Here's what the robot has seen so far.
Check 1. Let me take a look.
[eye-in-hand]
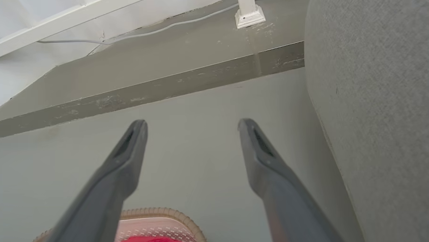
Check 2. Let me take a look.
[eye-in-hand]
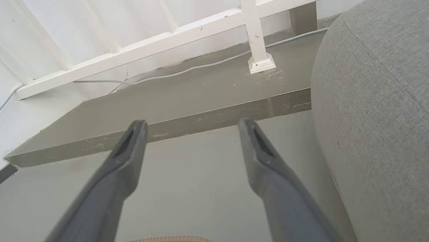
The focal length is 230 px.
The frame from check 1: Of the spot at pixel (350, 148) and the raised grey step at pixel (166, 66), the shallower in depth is the spot at pixel (350, 148).
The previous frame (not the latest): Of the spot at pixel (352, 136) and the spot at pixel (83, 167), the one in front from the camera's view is the spot at pixel (352, 136).
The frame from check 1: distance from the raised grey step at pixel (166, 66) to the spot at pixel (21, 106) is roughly 0.554 m
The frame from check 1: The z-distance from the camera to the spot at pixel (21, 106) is 0.707 m.
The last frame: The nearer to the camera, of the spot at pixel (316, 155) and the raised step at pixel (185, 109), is the spot at pixel (316, 155).
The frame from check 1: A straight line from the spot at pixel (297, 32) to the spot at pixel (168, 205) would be 0.461 m long.
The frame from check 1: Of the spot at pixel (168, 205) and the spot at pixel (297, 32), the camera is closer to the spot at pixel (168, 205).
